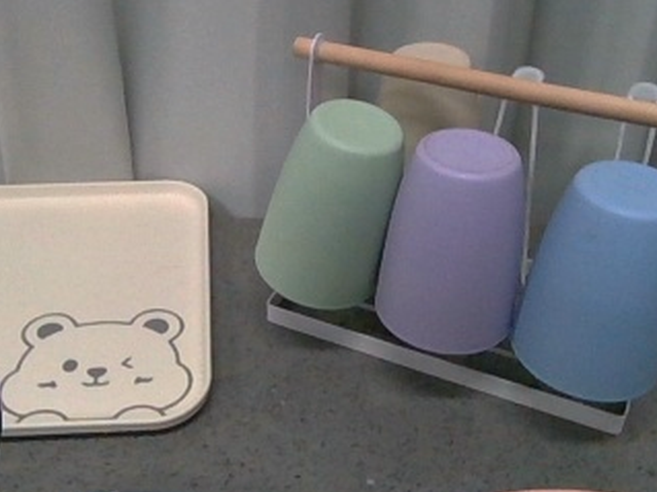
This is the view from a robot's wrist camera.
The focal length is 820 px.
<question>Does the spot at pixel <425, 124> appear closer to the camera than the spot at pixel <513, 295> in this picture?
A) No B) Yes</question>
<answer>A</answer>
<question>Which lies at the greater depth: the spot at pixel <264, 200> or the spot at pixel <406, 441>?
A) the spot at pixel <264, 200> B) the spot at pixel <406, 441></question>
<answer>A</answer>
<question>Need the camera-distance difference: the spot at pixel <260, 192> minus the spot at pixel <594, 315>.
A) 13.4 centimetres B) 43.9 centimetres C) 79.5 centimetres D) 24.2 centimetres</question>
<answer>D</answer>
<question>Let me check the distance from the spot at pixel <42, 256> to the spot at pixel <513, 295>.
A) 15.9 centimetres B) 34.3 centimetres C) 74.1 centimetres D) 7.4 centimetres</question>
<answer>B</answer>
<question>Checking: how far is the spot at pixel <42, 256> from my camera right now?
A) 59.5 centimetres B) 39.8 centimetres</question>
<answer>A</answer>
